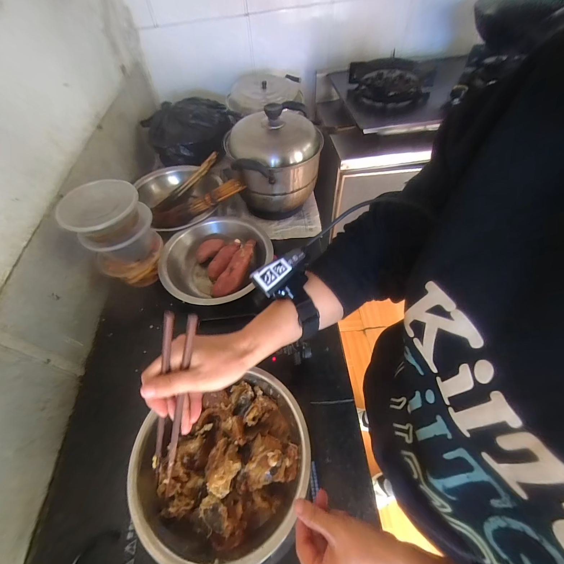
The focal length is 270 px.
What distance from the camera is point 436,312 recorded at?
22.2 cm

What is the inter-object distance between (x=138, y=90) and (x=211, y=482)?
1.08 metres

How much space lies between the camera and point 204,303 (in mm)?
571

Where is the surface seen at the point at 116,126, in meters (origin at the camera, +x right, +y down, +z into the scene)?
(-0.460, -0.433, 0.757)

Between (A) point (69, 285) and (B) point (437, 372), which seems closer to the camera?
(B) point (437, 372)

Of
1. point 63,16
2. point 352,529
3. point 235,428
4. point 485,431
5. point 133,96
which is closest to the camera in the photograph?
point 485,431

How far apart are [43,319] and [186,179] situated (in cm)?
50.6

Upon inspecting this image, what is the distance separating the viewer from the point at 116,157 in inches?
28.72

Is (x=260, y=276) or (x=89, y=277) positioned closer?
(x=260, y=276)

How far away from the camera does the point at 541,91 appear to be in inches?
6.43

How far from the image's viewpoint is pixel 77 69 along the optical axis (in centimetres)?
62.9

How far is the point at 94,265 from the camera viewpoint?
594 mm

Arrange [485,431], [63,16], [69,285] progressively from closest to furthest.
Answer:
[485,431]
[69,285]
[63,16]

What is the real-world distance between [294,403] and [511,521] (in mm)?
237

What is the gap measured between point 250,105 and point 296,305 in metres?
0.79

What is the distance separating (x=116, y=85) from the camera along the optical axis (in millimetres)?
783

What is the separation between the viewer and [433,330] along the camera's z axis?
226 millimetres

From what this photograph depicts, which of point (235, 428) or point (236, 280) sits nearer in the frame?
point (235, 428)

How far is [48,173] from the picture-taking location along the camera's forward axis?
1.680 feet

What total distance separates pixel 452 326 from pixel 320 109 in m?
1.19

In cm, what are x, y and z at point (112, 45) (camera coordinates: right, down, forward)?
(-47.2, -66.0, 75.8)

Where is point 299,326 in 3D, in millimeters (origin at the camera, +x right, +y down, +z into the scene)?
(20, 52, 321)

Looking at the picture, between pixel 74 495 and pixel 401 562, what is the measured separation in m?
0.50
